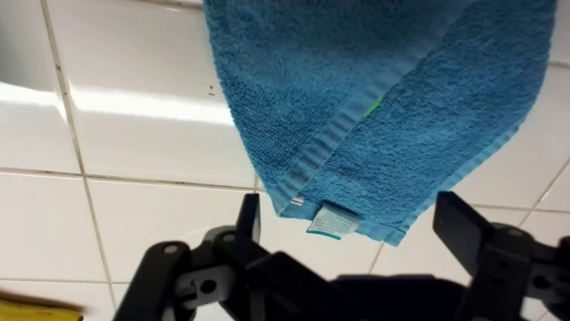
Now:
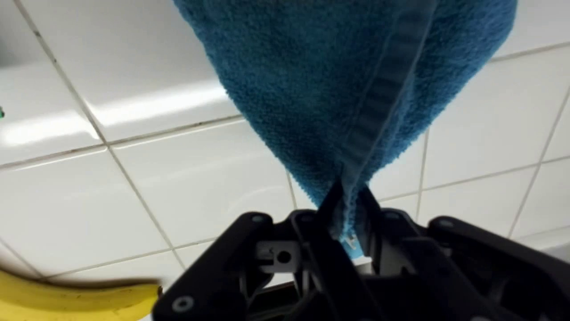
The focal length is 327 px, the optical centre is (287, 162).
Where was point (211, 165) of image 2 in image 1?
[179, 219]
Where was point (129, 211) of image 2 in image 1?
[80, 238]
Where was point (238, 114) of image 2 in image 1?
[223, 182]
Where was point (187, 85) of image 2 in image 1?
[183, 148]
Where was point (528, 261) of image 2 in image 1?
on the gripper
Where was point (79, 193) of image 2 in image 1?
[35, 209]
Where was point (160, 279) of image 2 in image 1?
[86, 308]
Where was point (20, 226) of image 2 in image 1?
out of view
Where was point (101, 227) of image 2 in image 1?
[44, 245]
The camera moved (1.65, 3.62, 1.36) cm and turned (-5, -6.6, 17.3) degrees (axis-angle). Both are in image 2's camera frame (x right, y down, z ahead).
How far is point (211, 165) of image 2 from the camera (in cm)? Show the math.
Match in image 1: (179, 219)
Lens distortion: small
Corrected for the turn = (179, 219) rotated by (5, 6.6, -17.3) degrees = (237, 212)
Parallax in y = 212 - 165 = 47 px
Pixels from centre = 212 - 162 = 50 px
Depth = (focal length * move down - pixels from centre * move ahead) / parallax = (327 * 3.62 - 50 * 1.36) / 47 = (1183.74 - 68) / 47 = 1115.74 / 47 = 23.7 cm
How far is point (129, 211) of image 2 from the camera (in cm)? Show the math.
Match in image 1: (80, 238)
Lens distortion: small
Corrected for the turn = (80, 238) rotated by (5, 6.6, -17.3) degrees = (157, 253)
Parallax in y = 253 - 211 = 42 px
Pixels from centre = 253 - 162 = 91 px
Depth = (focal length * move down - pixels from centre * move ahead) / parallax = (327 * 3.62 - 91 * 1.36) / 42 = (1183.74 - 123.76) / 42 = 1059.98 / 42 = 25.2 cm
